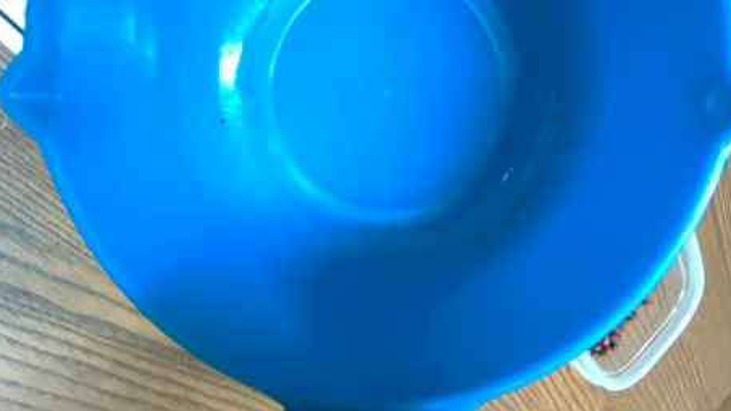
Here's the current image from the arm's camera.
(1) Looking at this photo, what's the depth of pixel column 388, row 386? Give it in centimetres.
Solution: 7.8 centimetres or so.
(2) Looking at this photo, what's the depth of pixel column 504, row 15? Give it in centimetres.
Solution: 10.1 centimetres or so.
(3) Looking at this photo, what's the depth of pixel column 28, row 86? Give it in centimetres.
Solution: 6.8 centimetres or so.
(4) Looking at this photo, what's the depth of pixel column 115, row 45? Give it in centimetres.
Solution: 8.0 centimetres or so.
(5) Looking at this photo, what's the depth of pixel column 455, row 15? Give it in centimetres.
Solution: 10.5 centimetres or so.
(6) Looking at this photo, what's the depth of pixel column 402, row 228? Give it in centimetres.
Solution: 11.0 centimetres or so.
